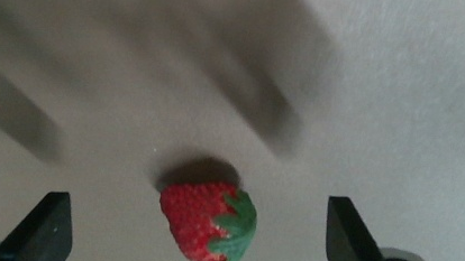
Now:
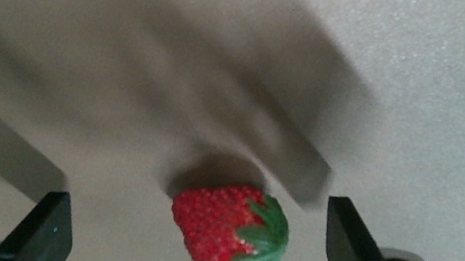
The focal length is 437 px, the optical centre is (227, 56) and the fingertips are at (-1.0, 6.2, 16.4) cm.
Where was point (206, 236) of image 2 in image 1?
[188, 223]
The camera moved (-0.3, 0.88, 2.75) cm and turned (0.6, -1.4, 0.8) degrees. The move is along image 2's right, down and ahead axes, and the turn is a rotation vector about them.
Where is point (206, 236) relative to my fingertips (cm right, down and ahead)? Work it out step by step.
In image 1: (188, 223)
Lens distortion: small
Without the rotation = (188, 223) rotated by (-0.6, 1.4, -0.8) degrees = (201, 228)
Parallax in y = 228 - 236 = -8 px, too small to triangulate
Estimated depth ≈ 13.8 cm
Right of the camera = (x - centre x) * depth / focal length = (206 - 227) * 13.8 / 437 = -0.7 cm
Down from the camera = (y - centre y) * depth / focal length = (236 - 56) * 13.8 / 437 = 5.7 cm
From the fingertips = (right, down, depth) - fingertips = (-0.7, 5.7, 13.8) - (-1.0, 6.2, 16.4) = (0.3, -0.5, -2.6) cm
If I closed now, would that point be between the fingertips? maybe
